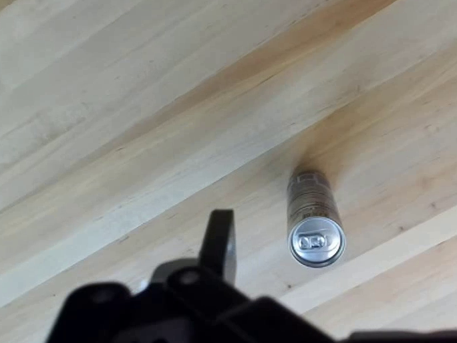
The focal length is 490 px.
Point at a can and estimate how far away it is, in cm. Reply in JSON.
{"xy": [315, 231], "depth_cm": 42.6}
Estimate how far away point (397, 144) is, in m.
0.525
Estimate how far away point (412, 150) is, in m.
0.526
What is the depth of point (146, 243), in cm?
56.7
